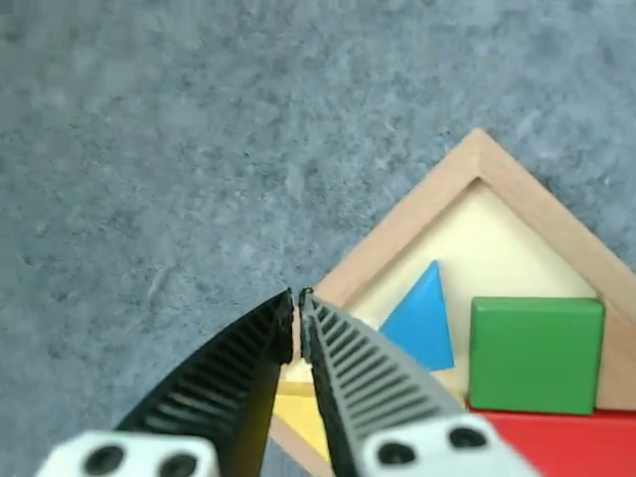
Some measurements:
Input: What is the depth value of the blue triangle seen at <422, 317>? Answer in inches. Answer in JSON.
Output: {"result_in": 5.5}
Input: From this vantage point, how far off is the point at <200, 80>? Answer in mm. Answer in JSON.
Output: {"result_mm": 147}
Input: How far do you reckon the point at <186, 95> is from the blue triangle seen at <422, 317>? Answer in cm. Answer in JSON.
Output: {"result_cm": 10.5}
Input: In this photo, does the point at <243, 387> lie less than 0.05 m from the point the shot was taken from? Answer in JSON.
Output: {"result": false}
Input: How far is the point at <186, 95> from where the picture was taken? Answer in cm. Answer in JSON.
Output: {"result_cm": 14.9}
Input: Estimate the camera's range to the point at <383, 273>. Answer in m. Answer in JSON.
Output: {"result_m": 0.145}
